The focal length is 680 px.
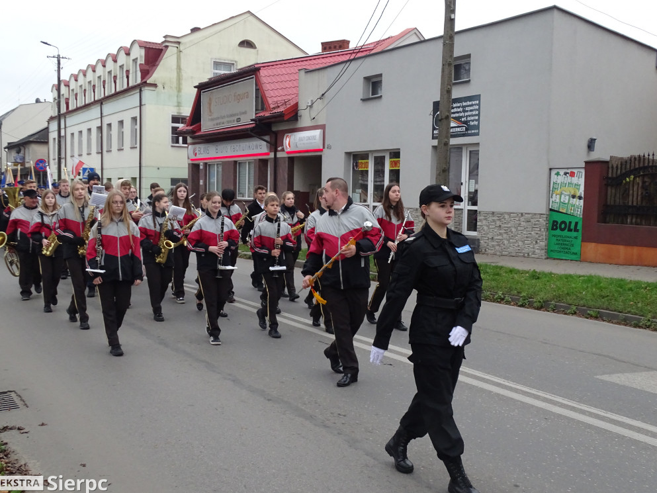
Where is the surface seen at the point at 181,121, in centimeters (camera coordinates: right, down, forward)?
(-855, -728, 3939)

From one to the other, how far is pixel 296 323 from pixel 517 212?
9213mm

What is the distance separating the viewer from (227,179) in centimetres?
3010

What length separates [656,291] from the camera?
11.0 m

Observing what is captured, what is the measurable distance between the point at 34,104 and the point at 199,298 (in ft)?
257

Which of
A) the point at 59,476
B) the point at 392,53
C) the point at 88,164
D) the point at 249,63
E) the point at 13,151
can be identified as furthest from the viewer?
the point at 13,151

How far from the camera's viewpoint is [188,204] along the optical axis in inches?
420

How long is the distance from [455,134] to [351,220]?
1247 cm

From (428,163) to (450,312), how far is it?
15.5 metres

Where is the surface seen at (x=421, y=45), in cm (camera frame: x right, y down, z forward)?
(268, -575, 1941)

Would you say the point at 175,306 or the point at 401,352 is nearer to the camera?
the point at 401,352

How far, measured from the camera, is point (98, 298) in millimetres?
11363

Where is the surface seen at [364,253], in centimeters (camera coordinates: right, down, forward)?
(34, 6, 639)

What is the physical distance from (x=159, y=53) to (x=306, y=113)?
19338 millimetres

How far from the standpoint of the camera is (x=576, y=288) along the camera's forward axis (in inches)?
448

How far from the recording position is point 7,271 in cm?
1486

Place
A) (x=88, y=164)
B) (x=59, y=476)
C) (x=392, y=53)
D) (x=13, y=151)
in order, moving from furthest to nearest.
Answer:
(x=13, y=151), (x=88, y=164), (x=392, y=53), (x=59, y=476)

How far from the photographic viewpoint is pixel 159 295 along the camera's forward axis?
979 cm

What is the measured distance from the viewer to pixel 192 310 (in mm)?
10442

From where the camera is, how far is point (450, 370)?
4.09m

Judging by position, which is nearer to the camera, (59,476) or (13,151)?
(59,476)

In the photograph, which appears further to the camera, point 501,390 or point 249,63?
point 249,63

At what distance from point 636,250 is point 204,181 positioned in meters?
22.2
